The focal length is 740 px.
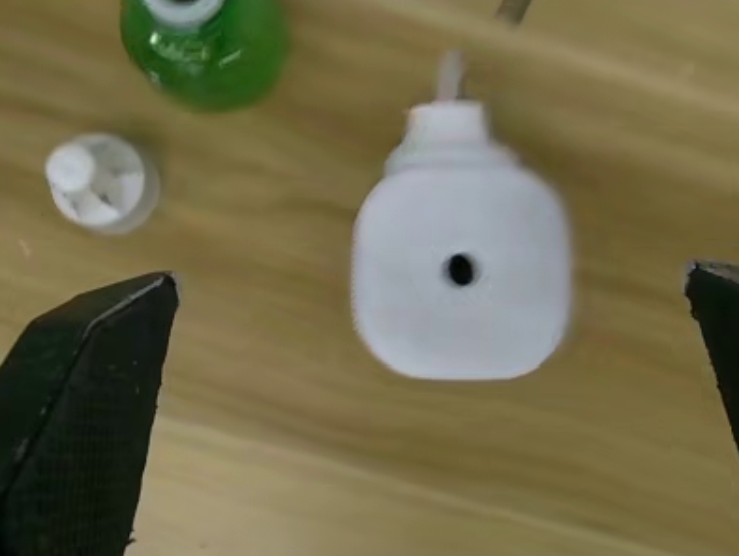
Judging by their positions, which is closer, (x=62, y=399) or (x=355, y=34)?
(x=62, y=399)

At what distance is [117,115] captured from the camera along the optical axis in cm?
21.3

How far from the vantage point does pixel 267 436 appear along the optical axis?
0.217m

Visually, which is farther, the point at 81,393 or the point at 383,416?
the point at 383,416

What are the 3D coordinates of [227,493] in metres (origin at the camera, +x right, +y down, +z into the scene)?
(-0.041, 0.061, 0.216)

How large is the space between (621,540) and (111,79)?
205 mm

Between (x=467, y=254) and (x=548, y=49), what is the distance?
85 mm

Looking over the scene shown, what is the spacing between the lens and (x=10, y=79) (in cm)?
21.1

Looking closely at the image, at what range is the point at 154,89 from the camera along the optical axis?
0.705ft

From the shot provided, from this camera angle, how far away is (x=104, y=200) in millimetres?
197

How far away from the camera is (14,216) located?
211mm

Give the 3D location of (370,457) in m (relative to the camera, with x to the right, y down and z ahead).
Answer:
(0.000, 0.052, 0.220)

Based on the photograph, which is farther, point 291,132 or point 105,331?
point 291,132

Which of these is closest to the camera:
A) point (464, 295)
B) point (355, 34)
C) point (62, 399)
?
point (62, 399)

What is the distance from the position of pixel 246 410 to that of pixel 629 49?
16.2 cm

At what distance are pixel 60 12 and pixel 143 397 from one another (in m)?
0.167

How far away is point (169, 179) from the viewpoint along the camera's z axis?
21.5 centimetres

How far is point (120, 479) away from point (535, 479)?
0.543 feet

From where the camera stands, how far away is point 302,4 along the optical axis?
0.717 feet

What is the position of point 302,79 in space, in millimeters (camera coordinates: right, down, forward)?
(-20, -60, 218)

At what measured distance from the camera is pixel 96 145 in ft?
0.635

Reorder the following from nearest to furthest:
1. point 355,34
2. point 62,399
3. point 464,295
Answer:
point 62,399 < point 464,295 < point 355,34

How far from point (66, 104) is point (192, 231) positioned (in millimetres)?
53
